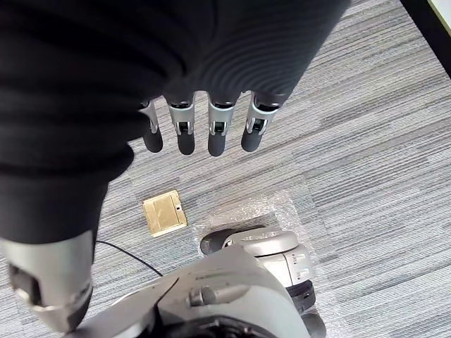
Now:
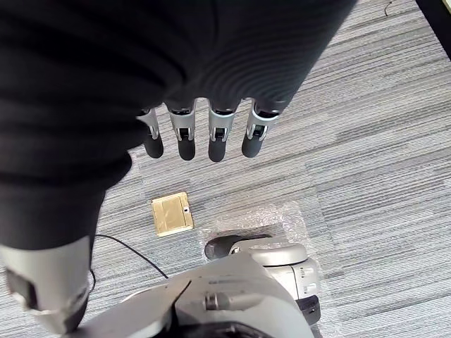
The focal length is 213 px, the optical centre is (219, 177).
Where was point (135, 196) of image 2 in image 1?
[125, 199]
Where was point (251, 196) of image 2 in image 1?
[242, 188]
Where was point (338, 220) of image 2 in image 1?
[328, 204]
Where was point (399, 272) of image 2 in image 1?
[391, 250]
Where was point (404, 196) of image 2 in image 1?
[391, 176]
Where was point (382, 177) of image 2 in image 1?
[368, 158]
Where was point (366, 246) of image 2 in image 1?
[358, 228]
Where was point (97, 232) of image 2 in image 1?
hidden
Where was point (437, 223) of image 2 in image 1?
[424, 199]
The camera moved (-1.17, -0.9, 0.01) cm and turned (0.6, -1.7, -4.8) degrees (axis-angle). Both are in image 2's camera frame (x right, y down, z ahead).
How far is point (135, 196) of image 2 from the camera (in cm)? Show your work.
In image 1: (125, 199)
Lens distortion: small
Corrected for the turn = (125, 199) rotated by (-0.6, 1.7, 4.8) degrees = (131, 193)
Parallax in x = 131 - 135 = -4 px, too small to triangulate
Depth ~ 66.2 cm
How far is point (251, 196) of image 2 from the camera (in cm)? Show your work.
In image 1: (242, 188)
Lens distortion: small
Corrected for the turn = (242, 188) rotated by (-0.6, 1.7, 4.8) degrees = (247, 192)
Parallax in x = 247 - 251 = -4 px, too small to triangulate
Depth ~ 60.7 cm
